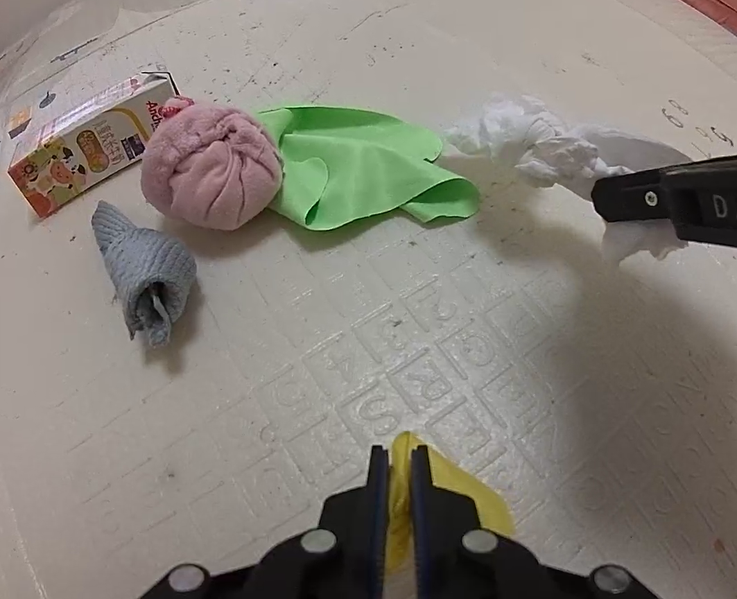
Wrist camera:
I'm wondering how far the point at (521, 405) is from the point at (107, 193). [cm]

Approximately 26.8 centimetres.

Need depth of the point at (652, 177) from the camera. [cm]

That's 12.0 centimetres.

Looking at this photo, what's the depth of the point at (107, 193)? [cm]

Somewhere near 23.4 centimetres.

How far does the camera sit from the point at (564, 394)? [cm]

About 15.6 centimetres from the camera.

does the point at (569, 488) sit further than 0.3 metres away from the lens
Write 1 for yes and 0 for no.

0

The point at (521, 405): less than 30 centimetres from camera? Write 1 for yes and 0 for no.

1

